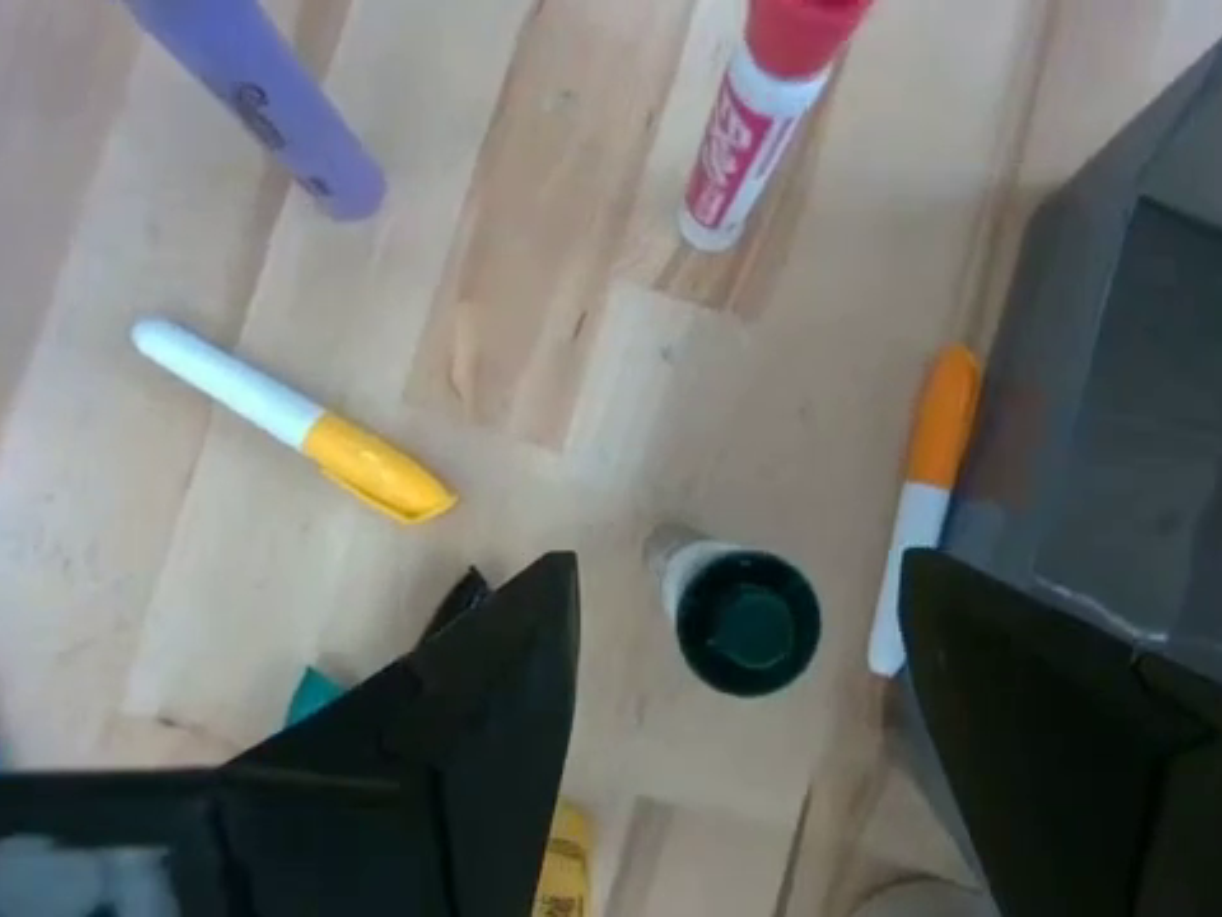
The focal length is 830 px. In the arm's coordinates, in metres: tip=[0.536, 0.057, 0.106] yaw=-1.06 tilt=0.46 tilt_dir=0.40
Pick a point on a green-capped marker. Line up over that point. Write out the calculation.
Green-capped marker: pixel (752, 625)
Spot straight below the gripper: (761, 597)
Offset right in the image ≈ -0.002 m
Offset up in the image ≈ -0.003 m
Image right, in the arm's axes = (cos(yaw), sin(yaw)) = (cos(-1.06), sin(-1.06)) = (0.489, -0.872)
Image up, in the arm's axes = (-sin(yaw), cos(yaw)) = (0.872, 0.489)
Move = offset right · image right + offset up · image up = -0.002 · (0.489, -0.872) + (-0.003) · (0.872, 0.489) = (-0.004, 0.000) m
Target = tip + move = (0.536, 0.057) + (-0.004, 0.000) = (0.532, 0.057) m
Distance to move = √((-0.004)² + 0.000²) = 0.004 m
Lined up before the move (within 0.02 m)? 0.004 < 0.02, so yes
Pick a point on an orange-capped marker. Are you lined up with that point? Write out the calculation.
Orange-capped marker: pixel (927, 497)
Spot straight below the gripper: (761, 597)
Offset right in the image ≈ 0.060 m
Offset up in the image ≈ 0.018 m
Image right, in the arm's axes = (cos(yaw), sin(yaw)) = (cos(-1.06), sin(-1.06)) = (0.489, -0.872)
Image up, in the arm's axes = (-sin(yaw), cos(yaw)) = (0.872, 0.489)
Move = offset right · image right + offset up · image up = 0.060 · (0.489, -0.872) + 0.018 · (0.872, 0.489) = (0.045, -0.044) m
Target = tip + move = (0.536, 0.057) + (0.045, -0.044) = (0.581, 0.013) m
Distance to move = √(0.045² + (-0.044)²) = 0.063 m
Lined up (within 0.02 m)? 0.063 ≥ 0.02, so no
